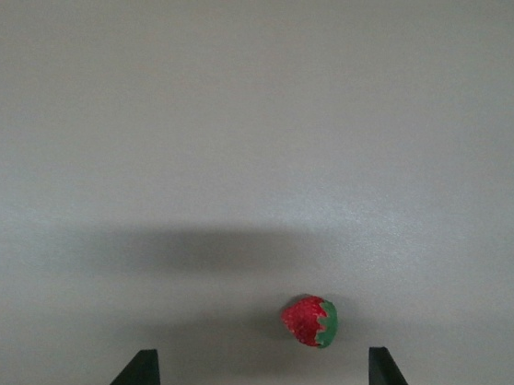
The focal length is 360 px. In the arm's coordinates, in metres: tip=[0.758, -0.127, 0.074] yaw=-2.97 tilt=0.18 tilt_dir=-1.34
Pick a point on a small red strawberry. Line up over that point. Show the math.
Small red strawberry: at (311, 320)
Going straight down, the gripper lands at: (273, 316)
Error right in the picture ≈ 0.025 m
Error up in the picture ≈ 0.002 m
Picture right, in the arm's axes = (cos(yaw), sin(yaw)) = (cos(-2.97), sin(-2.97)) = (-0.985, -0.171)
Picture up, in the arm's axes = (-sin(yaw), cos(yaw)) = (0.171, -0.985)
Move = error right × picture right + error up × picture up = 0.025 × (-0.985, -0.171) + 0.002 × (0.171, -0.985) = (-0.024, -0.006) m
New position = tip + move = (0.758, -0.127) + (-0.024, -0.006) = (0.734, -0.133) m
Distance to move = √((-0.024)² + (-0.006)²) = 0.025 m
Lined up to begin with (within 0.02 m)? 0.025 ≥ 0.02, so no
